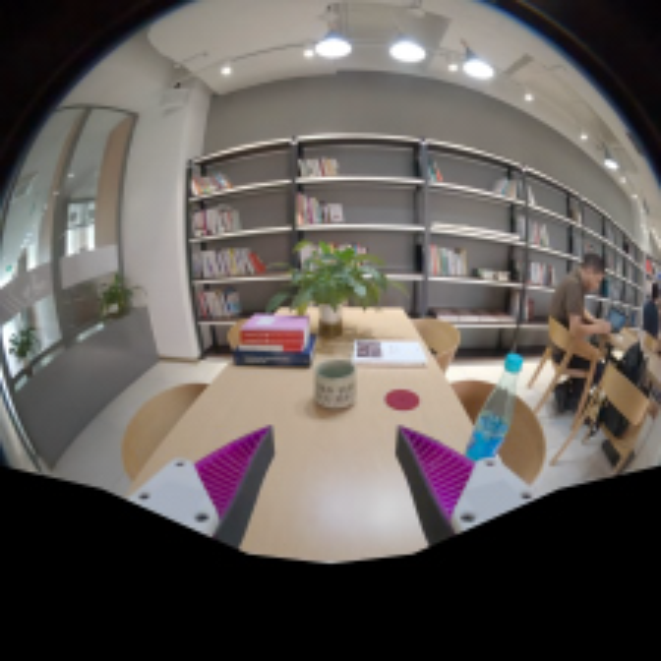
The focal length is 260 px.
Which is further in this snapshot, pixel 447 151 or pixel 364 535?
pixel 447 151

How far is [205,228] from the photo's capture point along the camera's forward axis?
2118mm

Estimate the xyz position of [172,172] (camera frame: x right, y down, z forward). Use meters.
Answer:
(-1.506, -1.488, 1.730)

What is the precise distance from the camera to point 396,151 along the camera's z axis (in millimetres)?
1918

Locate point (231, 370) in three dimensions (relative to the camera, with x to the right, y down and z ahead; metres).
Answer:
(-0.315, 0.128, 0.765)

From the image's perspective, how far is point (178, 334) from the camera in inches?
91.63

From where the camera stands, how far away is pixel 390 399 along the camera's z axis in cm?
61.2

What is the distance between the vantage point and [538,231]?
184.3 cm

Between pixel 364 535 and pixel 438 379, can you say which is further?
pixel 438 379

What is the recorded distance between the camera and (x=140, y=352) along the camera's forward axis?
6.967 ft

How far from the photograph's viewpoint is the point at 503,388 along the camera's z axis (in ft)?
1.061

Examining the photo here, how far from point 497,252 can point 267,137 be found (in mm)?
2560

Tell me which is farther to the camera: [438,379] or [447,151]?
[447,151]

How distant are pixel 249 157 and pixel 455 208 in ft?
6.726

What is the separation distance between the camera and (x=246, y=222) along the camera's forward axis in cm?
225.3

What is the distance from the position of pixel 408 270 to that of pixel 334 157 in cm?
126.7

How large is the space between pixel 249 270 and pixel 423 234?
1.617 meters

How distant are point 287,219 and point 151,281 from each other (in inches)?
59.95

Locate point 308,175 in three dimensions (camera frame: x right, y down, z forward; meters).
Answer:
(-0.200, -1.329, 1.939)

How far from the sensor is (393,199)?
2.084 metres

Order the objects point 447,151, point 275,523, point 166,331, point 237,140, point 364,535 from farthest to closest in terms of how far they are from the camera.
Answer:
point 166,331 → point 237,140 → point 447,151 → point 275,523 → point 364,535

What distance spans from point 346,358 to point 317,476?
1.554 ft

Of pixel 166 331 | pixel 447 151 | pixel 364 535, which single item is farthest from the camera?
pixel 166 331
